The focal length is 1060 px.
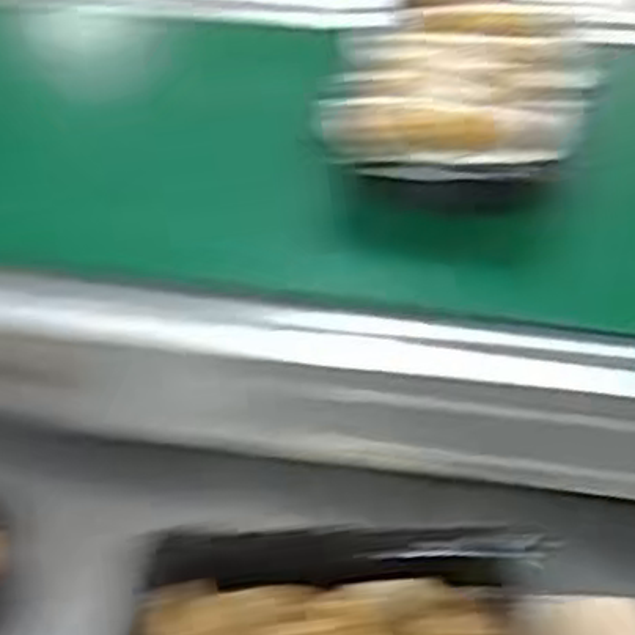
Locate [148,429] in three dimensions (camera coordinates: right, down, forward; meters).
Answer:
(-0.107, 0.071, 0.665)

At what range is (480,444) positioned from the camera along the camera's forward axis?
0.66 m

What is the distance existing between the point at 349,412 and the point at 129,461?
14.3 cm

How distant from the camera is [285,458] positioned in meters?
0.68

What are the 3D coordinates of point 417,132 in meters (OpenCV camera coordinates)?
(0.050, -0.093, 0.557)

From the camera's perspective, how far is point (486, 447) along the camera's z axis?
0.66 m

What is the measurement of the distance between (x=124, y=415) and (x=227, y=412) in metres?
0.06

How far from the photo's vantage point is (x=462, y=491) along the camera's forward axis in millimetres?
676

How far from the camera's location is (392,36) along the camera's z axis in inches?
25.10

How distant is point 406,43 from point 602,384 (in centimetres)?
22.4

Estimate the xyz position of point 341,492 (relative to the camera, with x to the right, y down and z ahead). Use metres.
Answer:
(0.016, 0.114, 0.682)

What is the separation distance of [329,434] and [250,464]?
55 mm

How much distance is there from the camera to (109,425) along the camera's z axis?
657mm

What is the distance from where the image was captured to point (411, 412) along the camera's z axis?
0.66 m

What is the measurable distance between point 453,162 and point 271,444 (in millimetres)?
220

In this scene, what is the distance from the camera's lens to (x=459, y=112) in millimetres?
556

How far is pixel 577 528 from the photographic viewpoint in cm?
66.7
